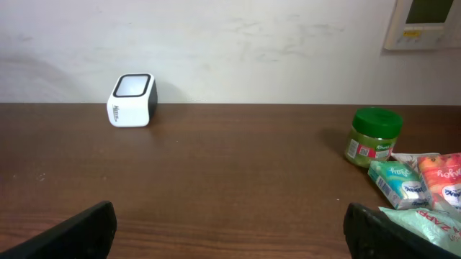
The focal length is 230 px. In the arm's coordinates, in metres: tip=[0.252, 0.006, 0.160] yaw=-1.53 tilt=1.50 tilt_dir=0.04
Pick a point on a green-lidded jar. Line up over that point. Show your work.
Green-lidded jar: pixel (377, 122)
Going straight down, the gripper lands: below the image
Gap right in the image ≈ 0.221 m
Gap up in the image ≈ 0.244 m
Image right, in the arm's axes = (cos(yaw), sin(yaw)) = (cos(-1.53), sin(-1.53)) = (0.041, -0.999)
Image up, in the arm's axes = (-sin(yaw), cos(yaw)) = (0.999, 0.041)
Move = gap right × image right + gap up × image up = 0.221 × (0.041, -0.999) + 0.244 × (0.999, 0.041) = (0.253, -0.211) m
Target = tip + move = (0.252, 0.006) + (0.253, -0.211) = (0.505, -0.205) m
Length of the move = √(0.253² + (-0.211)²) = 0.329 m
Lined up to begin with (within 0.02 m)? 0.329 ≥ 0.02, so no
